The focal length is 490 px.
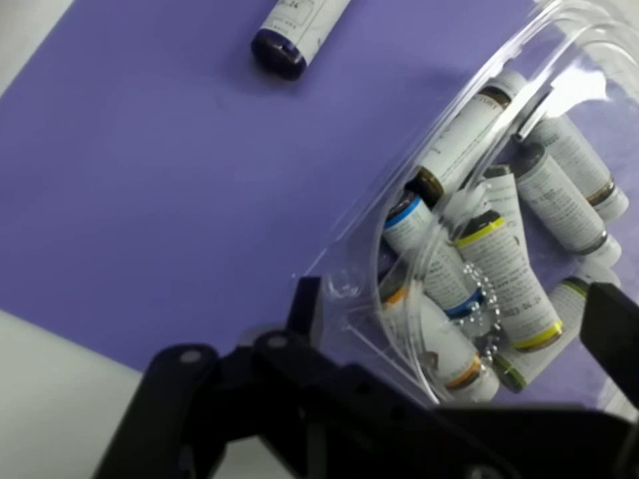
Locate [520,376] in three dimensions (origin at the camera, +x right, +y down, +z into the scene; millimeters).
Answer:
(97, 66, 227)

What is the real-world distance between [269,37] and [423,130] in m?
0.087

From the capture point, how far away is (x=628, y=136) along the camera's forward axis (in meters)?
0.283

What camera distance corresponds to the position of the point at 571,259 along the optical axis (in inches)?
10.09

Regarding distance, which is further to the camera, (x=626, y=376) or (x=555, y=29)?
(x=555, y=29)

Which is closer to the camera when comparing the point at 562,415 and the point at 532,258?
the point at 562,415

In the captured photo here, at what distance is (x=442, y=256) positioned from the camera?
215 millimetres

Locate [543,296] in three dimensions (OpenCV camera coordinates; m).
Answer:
(0.099, 0.025, 0.208)

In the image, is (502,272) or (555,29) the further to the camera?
(555,29)

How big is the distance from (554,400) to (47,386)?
9.59 inches

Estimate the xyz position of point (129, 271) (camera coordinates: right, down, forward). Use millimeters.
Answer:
(-75, 13, 203)

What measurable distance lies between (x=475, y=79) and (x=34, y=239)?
0.695 ft

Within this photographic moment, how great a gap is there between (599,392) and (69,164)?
296 millimetres

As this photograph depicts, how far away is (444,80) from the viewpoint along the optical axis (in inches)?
9.61

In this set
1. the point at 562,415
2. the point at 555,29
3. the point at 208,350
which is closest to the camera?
the point at 562,415

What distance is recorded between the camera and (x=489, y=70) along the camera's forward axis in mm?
250

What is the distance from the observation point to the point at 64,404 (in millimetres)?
197

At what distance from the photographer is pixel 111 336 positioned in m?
0.201

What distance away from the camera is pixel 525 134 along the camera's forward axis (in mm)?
238

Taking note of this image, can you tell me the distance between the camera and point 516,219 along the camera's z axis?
9.01 inches

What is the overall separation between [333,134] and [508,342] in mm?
130

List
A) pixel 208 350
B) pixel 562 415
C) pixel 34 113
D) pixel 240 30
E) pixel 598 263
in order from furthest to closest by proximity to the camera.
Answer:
pixel 598 263
pixel 240 30
pixel 34 113
pixel 208 350
pixel 562 415
